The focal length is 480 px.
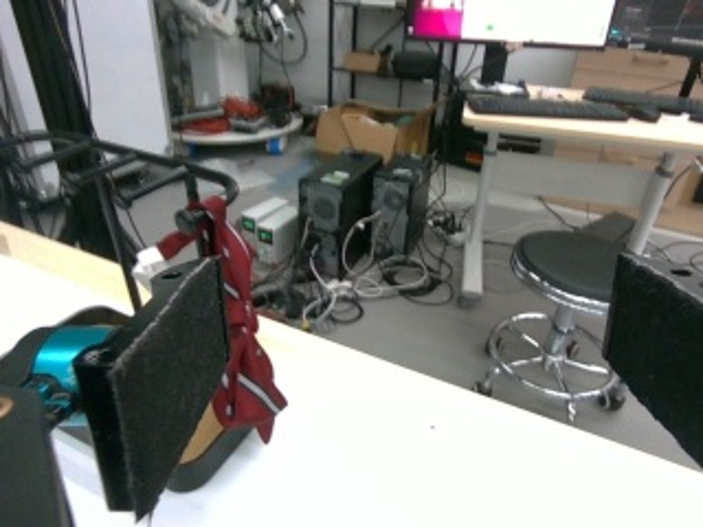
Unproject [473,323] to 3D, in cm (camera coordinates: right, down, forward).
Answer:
(39.9, 19.7, 154.8)

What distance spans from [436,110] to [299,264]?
1432mm

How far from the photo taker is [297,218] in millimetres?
1838

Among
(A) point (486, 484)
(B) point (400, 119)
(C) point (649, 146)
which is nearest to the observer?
(A) point (486, 484)

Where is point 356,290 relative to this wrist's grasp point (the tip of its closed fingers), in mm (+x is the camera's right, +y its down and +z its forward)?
(9, 89, 1564)

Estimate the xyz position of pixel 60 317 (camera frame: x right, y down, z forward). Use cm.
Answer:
(-28.2, 5.2, 47.0)

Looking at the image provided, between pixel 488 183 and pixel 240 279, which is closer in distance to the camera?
pixel 240 279

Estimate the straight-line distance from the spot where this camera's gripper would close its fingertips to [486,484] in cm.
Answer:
27.1

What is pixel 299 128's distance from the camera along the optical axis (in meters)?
3.248

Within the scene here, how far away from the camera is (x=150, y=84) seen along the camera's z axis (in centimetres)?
222.5

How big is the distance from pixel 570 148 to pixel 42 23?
2058 millimetres

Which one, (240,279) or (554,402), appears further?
(554,402)

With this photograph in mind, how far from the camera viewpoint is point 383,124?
2.737m

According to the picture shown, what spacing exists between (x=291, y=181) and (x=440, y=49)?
3.824ft

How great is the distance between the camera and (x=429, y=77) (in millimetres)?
2792

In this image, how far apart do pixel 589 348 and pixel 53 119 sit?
1580 mm

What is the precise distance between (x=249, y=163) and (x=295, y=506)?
2634mm

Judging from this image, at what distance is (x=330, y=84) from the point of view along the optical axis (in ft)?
10.284

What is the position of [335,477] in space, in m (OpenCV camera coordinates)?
(-0.011, 0.147, 0.328)

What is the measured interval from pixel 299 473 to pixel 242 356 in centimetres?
10.8

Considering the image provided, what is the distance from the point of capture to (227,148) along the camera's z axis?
298.8 cm

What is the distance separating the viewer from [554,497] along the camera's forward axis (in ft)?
1.050

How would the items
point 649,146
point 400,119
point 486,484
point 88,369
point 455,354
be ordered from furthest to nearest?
point 400,119
point 455,354
point 649,146
point 486,484
point 88,369

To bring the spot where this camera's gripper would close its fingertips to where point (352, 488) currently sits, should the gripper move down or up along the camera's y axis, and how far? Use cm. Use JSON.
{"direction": "down", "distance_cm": 14.5}

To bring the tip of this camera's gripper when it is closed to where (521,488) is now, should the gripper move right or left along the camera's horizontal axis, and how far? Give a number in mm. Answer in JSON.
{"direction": "right", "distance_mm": 106}

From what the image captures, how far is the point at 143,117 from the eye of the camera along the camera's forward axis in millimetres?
2246

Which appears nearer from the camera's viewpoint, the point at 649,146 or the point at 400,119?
the point at 649,146
